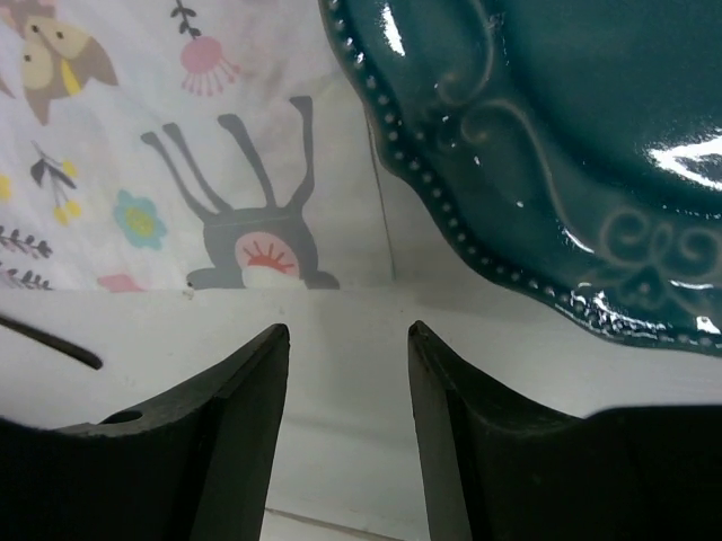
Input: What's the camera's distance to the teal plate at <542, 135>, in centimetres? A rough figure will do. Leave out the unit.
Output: 11
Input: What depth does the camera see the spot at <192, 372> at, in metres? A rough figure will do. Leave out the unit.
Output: 0.23
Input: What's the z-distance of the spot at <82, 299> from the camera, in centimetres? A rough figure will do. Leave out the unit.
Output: 23
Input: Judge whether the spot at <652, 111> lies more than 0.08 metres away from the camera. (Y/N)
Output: Y
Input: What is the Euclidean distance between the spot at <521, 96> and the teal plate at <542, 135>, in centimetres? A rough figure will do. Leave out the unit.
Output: 1
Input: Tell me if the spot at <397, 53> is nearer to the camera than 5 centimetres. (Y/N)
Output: N
